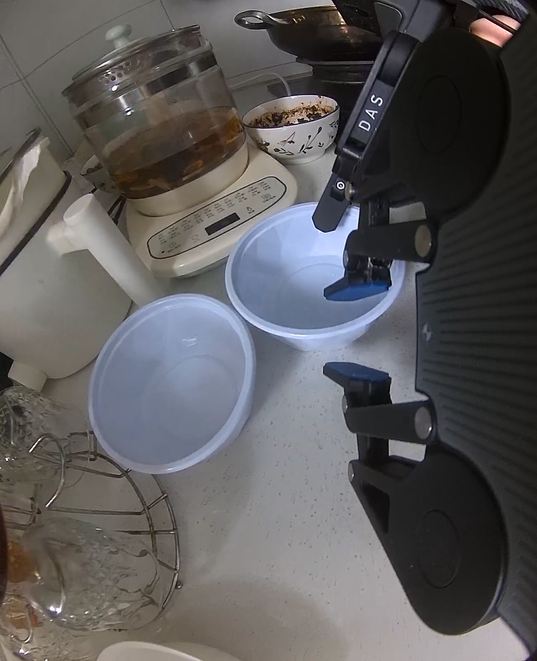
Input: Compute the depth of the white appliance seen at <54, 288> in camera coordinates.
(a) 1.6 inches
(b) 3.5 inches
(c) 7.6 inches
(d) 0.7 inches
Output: c
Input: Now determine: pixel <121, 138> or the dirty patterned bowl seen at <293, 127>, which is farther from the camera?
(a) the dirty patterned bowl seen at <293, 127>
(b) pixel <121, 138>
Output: a
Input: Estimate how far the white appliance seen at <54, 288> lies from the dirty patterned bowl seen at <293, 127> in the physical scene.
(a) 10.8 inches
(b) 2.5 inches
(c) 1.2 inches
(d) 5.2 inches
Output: a
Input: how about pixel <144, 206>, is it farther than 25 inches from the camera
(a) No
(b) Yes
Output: a
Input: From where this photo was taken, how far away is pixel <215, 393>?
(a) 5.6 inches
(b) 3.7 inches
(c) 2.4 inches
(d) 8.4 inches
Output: d
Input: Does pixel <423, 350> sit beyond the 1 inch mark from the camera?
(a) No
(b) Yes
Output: b
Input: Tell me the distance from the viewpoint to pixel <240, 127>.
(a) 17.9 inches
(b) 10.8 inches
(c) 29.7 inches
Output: b
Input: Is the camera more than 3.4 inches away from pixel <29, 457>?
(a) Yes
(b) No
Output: a
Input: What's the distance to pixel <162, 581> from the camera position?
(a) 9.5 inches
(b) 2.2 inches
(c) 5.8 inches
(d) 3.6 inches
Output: c
